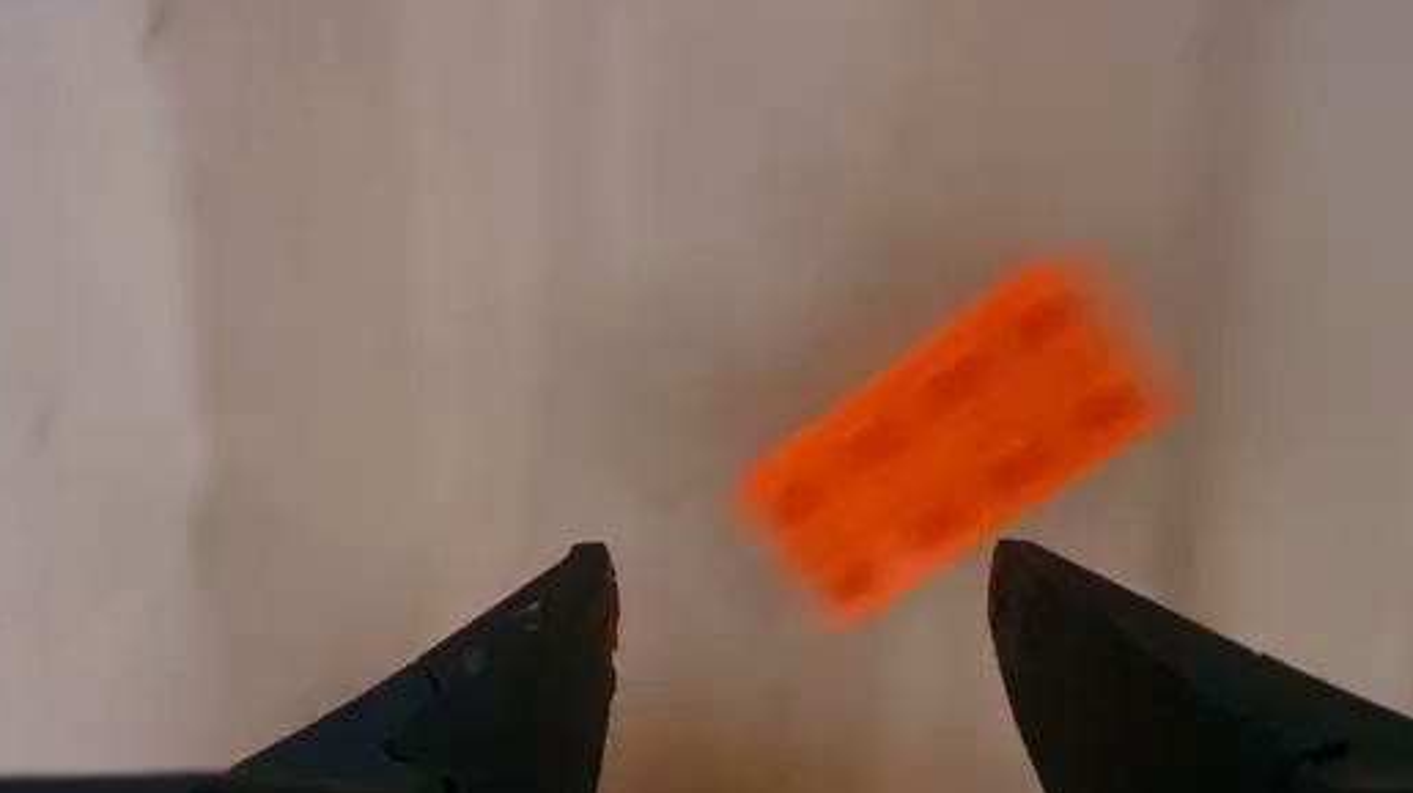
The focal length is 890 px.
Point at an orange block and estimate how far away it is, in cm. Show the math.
Pixel: (1022, 393)
Edges: (783, 549), (1116, 327)
Apparent span = √((1116 − 783)² + (549 − 327)²) = 400 px
True span ≈ 6.3 cm
Distance from the camera = focal length × true span / apparent span = 890 × 6.3 / 400 = 14.0 cm
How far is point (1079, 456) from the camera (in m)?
0.138
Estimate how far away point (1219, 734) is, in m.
0.063
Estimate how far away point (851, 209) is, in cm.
15.6
